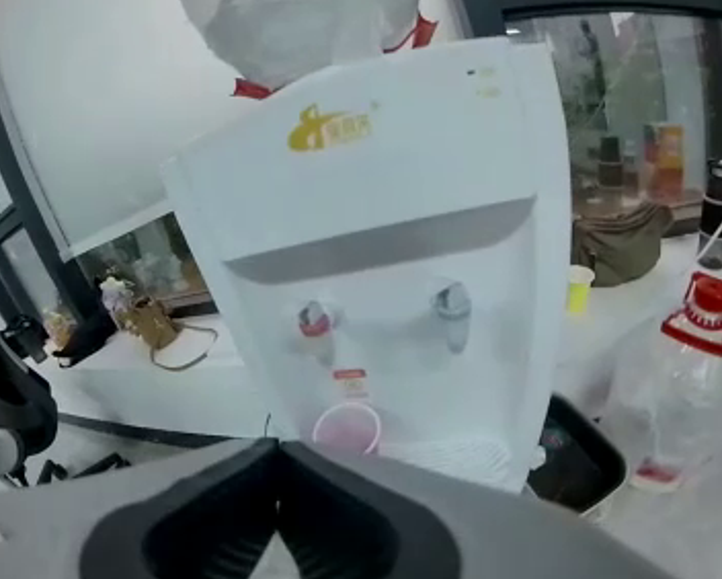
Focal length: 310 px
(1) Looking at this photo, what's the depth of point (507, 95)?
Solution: 17.6cm
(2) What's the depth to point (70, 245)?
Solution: 94.9cm
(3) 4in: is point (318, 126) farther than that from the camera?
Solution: yes
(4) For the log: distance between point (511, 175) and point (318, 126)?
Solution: 12.9cm
